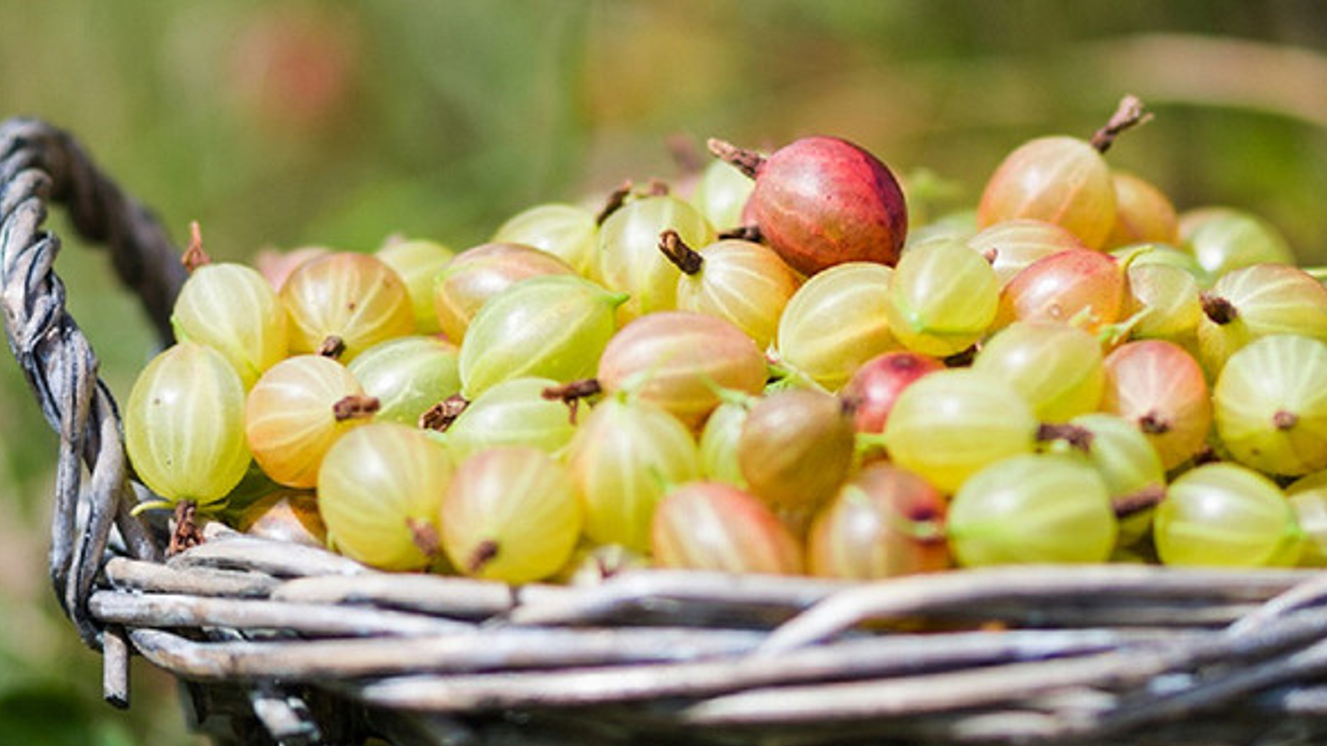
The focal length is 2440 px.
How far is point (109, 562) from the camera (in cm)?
36.5
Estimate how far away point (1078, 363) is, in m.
0.357
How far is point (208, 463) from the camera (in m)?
0.375
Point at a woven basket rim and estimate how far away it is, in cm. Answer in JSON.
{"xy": [859, 632], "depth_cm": 33.5}
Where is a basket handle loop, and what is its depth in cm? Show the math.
Location: (61, 343)
Endpoints: (43, 122), (102, 636)
Size in the image = sqrt((102 - 43)^2 + (636 - 122)^2) = 517 px
Real size: about 8.0 cm
Depth = focal length * real size / size in the image = 2440 * 8.0 / 517 = 37.8 cm
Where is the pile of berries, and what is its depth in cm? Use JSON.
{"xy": [823, 382], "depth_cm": 38.4}
